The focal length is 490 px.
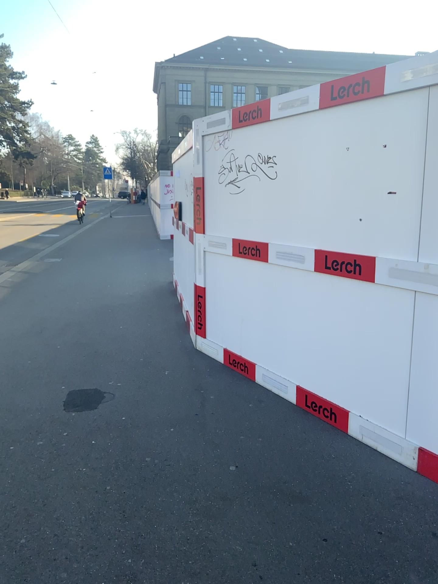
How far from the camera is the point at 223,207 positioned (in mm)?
4055

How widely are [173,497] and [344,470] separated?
935 mm

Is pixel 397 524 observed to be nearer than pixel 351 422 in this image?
Yes

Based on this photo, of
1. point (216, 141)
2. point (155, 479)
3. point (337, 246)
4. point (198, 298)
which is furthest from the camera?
point (198, 298)

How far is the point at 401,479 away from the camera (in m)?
2.55

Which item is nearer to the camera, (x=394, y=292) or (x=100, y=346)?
(x=394, y=292)

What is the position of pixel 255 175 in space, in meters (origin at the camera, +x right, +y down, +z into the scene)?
(0.28, -0.82, 3.64)

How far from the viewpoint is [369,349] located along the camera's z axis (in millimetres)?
2852

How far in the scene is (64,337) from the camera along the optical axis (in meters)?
4.81

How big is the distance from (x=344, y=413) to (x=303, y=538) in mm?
1080

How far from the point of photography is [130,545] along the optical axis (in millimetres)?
2113

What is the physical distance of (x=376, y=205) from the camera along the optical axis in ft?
8.82

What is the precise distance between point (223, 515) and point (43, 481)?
0.97 m

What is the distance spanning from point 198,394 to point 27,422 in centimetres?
120

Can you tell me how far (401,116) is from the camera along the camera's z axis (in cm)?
248

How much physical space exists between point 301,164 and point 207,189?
3.97ft

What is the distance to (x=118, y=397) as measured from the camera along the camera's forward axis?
361 cm

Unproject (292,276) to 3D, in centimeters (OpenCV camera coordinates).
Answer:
(52, -7, 340)

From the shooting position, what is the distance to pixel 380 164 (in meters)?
2.62

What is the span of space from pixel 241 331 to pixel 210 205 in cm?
112

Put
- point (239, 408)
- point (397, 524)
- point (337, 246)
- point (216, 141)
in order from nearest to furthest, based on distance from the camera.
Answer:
1. point (397, 524)
2. point (337, 246)
3. point (239, 408)
4. point (216, 141)

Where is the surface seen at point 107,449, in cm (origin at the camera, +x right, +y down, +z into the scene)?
(-65, 96, 286)

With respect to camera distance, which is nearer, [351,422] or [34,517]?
[34,517]
